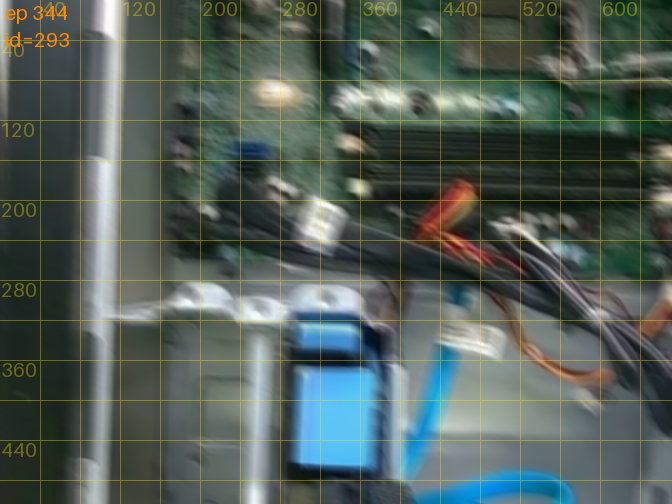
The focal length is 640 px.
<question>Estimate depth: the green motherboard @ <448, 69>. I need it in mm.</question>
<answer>316</answer>
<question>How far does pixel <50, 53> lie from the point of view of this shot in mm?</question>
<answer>154</answer>
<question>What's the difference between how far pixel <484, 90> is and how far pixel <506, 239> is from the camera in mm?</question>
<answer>53</answer>
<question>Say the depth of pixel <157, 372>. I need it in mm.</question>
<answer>302</answer>
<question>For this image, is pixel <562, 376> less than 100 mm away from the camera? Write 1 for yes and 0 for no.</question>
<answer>0</answer>
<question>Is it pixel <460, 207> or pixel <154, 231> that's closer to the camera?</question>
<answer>pixel <460, 207></answer>
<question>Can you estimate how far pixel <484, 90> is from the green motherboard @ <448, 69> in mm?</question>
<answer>20</answer>
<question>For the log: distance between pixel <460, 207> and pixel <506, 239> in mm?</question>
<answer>30</answer>
